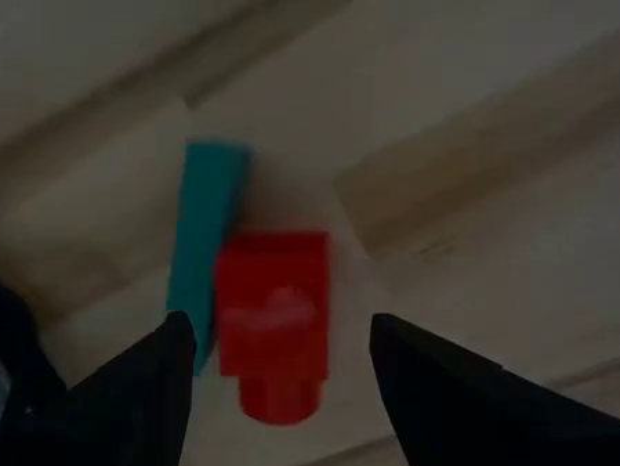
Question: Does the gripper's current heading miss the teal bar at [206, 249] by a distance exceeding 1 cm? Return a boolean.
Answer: True

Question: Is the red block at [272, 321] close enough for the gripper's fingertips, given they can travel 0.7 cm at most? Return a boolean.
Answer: False

